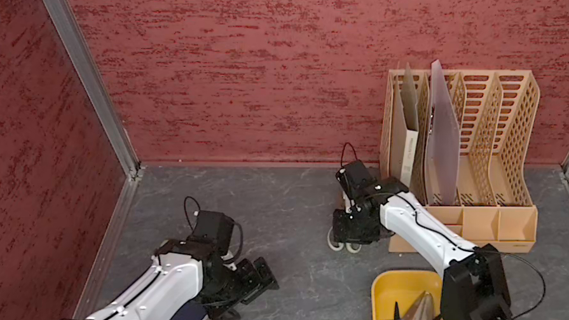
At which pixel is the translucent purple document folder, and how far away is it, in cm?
(443, 180), 119.0 cm
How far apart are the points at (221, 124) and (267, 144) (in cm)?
13.2
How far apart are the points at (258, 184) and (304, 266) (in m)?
0.28
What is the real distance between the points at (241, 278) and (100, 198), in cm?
53.0
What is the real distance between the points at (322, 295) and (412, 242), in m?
0.31
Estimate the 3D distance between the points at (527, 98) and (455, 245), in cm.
54.0
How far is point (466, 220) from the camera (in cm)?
102.8
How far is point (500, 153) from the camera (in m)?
1.23
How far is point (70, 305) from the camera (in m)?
1.00
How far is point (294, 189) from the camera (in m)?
1.19
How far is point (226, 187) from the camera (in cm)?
118.5
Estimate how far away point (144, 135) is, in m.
1.20
